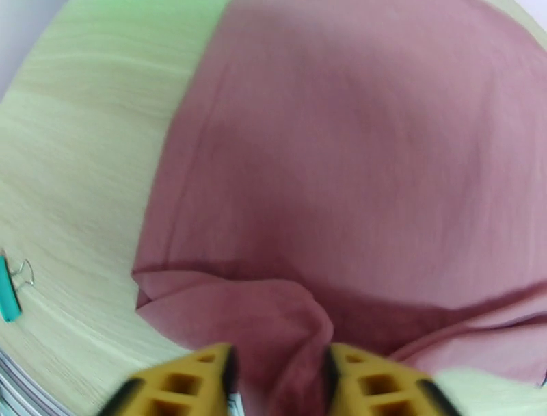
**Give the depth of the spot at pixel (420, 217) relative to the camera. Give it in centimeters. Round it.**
16 cm.

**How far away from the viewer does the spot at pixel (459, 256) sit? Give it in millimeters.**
158 mm.

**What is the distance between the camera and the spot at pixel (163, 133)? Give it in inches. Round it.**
6 in.

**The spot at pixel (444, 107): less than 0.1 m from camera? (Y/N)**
N.

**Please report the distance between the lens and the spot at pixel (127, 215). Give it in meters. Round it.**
0.15 m.

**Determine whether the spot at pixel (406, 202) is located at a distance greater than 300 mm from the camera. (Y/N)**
N.

